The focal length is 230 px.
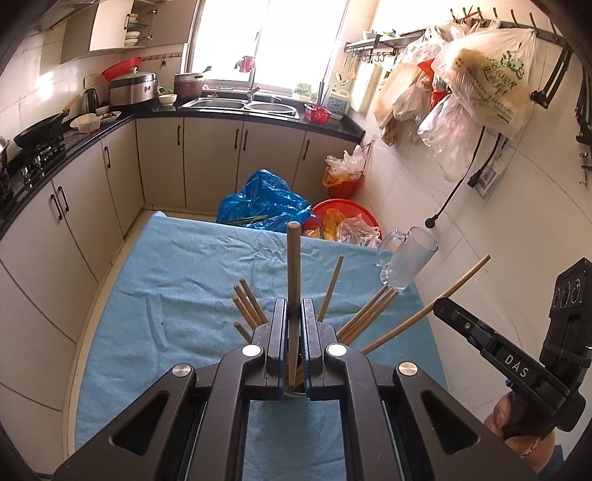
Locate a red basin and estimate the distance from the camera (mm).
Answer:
[349,212], 974 mm

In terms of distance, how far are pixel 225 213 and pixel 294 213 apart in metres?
0.250

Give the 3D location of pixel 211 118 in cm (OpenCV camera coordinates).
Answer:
(-48.5, -74.3, 110.9)

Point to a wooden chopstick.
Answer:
[293, 266]

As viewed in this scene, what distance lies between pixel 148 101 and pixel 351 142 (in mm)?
1374

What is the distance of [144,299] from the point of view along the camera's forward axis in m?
0.352

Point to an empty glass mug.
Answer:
(405, 261)

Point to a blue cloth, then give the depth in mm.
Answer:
(178,289), 391 mm

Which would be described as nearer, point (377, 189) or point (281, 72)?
point (377, 189)

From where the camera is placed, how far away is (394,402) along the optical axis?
5.9cm

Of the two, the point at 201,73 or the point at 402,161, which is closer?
the point at 402,161

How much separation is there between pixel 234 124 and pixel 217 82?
2.415 feet

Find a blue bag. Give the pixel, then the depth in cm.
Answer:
(265,202), 86.1 cm

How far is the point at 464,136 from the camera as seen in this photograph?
1.495 ft

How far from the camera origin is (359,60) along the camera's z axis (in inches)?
46.41

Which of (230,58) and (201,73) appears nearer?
(201,73)

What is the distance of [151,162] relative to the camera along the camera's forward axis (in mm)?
1245

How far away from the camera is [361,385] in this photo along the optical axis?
0.061m

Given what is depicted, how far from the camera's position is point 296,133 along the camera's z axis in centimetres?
122.4

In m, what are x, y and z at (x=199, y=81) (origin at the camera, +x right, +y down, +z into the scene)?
(-0.679, -1.185, 1.204)

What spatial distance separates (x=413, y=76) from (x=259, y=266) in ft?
2.896

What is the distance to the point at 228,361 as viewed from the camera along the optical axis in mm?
73
